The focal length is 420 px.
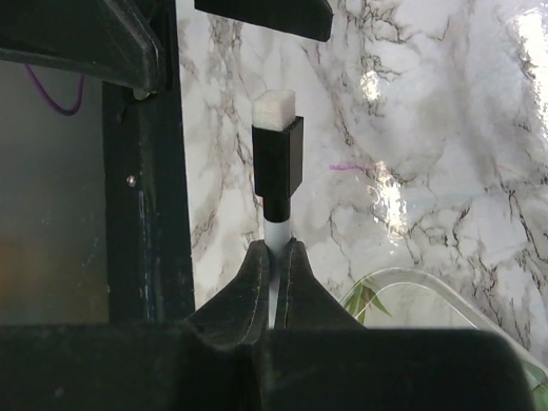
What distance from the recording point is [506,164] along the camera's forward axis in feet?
0.813

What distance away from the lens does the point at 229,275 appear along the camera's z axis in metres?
0.364

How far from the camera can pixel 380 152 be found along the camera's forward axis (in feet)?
0.968

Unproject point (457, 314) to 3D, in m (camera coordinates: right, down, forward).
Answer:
(0.115, 0.068, 0.253)

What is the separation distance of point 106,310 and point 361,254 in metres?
0.296

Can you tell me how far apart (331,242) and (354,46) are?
15.2cm

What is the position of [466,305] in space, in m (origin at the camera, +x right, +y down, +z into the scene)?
(0.119, 0.062, 0.249)

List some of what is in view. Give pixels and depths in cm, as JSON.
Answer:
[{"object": "marker pen", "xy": [275, 230], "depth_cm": 13.4}]

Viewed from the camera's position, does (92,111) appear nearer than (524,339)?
No

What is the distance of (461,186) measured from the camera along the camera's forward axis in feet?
0.859

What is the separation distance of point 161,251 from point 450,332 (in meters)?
0.403

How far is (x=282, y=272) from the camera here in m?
0.115

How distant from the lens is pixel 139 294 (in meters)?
0.425

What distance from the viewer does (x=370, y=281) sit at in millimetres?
275

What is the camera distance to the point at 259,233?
0.350 metres

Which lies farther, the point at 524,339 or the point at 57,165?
the point at 57,165

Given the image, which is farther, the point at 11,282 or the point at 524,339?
the point at 11,282

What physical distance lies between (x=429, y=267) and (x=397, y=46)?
0.523 feet
